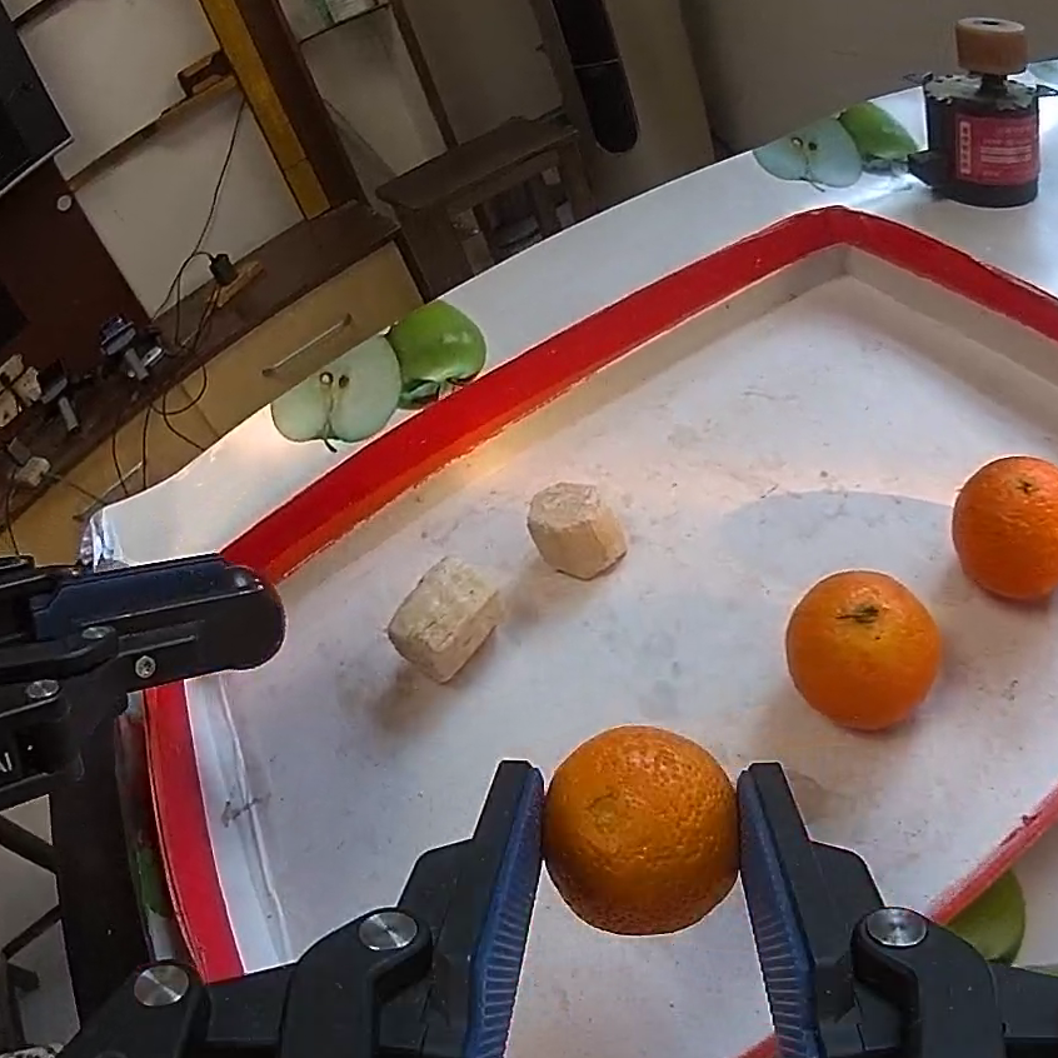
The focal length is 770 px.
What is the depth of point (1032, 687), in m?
0.17
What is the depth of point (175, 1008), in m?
0.06
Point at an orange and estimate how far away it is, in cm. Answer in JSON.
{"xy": [638, 811], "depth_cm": 11.4}
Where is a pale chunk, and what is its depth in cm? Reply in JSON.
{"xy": [450, 608], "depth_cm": 19.7}
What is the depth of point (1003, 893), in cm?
14.4
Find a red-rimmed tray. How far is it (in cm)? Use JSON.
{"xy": [784, 410], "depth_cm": 24.6}
